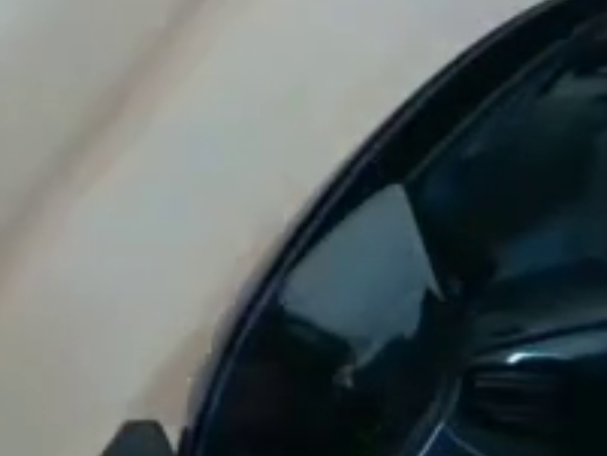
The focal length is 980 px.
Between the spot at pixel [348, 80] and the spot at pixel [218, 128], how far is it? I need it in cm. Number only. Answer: 4.7
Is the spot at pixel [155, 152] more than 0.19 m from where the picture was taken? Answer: yes
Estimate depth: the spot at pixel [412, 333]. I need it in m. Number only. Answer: 0.126
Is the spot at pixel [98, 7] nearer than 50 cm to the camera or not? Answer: yes
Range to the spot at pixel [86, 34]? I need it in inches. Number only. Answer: 9.4
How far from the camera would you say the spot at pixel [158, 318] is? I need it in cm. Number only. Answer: 24.9
